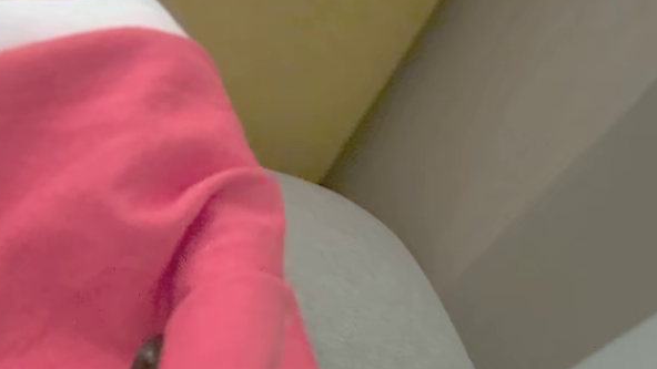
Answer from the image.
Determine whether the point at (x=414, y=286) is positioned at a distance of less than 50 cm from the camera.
yes
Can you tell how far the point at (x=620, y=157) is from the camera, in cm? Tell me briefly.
37.2 cm, roughly.
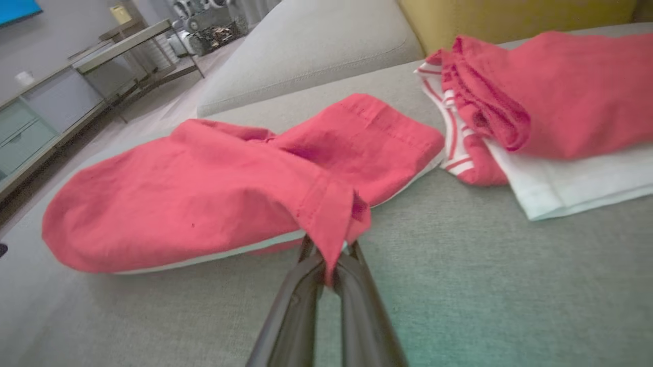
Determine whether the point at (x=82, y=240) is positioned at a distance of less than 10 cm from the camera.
no
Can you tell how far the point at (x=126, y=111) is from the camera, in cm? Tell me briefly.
218.5 cm, roughly.
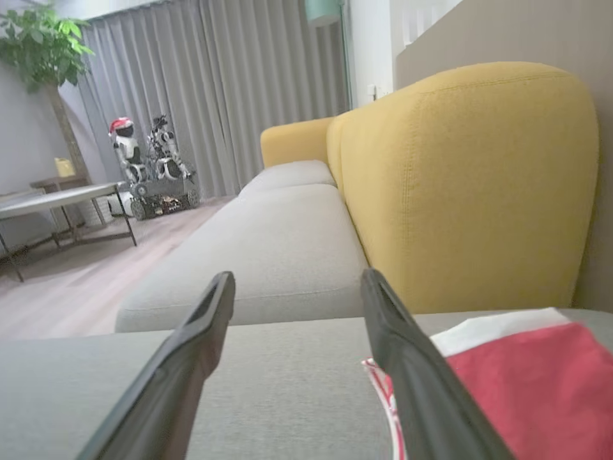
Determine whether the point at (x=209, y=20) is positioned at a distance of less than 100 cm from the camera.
no
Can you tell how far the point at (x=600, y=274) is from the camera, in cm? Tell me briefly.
49.3 cm, roughly.
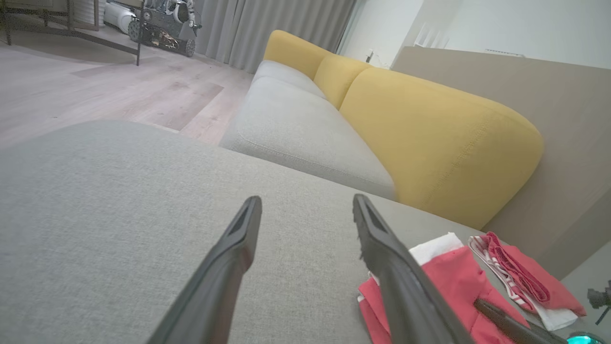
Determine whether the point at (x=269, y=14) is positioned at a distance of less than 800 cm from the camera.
yes
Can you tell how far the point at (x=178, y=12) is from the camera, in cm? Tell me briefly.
260.5 cm, roughly.
